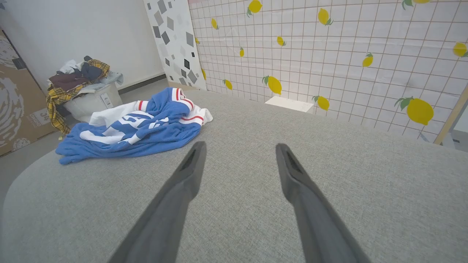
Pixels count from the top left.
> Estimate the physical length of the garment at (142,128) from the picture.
~272mm
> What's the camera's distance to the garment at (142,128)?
~296mm
